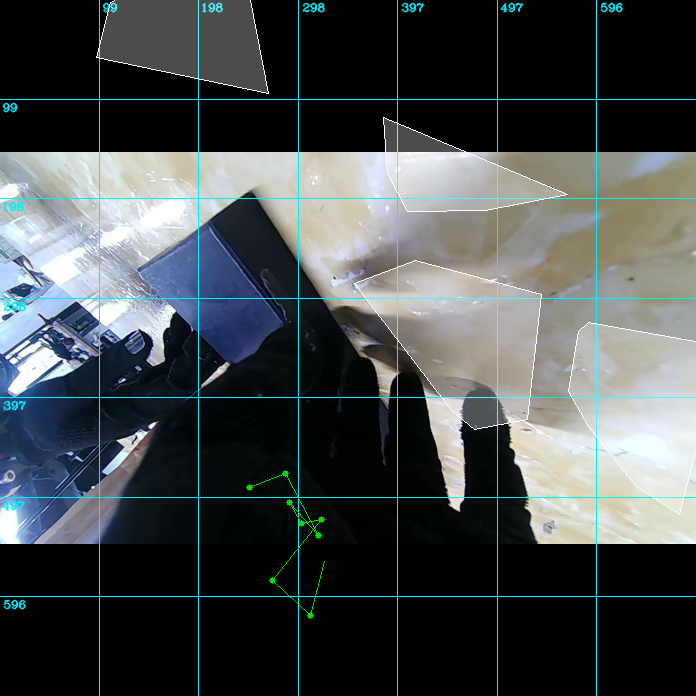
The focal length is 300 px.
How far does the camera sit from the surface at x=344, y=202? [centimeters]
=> Maybe 10.6 cm.
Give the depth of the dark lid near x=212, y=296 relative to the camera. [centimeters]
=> The camera is 15.8 cm from the dark lid near x=212, y=296.
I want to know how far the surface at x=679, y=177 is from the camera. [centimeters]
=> Roughly 5.9 cm.
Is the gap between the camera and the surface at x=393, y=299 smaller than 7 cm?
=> no
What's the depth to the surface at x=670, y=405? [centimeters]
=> Approximately 9.7 cm.
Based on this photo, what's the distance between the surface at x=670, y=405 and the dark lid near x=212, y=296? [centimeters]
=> It's about 19.5 cm.
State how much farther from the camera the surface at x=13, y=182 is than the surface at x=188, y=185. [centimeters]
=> By about 15.1 cm.
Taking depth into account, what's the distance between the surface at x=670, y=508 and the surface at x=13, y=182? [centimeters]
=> Best guess: 57.4 cm.
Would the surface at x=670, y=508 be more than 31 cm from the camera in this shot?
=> no
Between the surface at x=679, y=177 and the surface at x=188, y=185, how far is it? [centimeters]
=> Just about 17.7 cm.
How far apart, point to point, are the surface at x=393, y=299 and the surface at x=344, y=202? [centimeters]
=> They're about 4.4 cm apart.
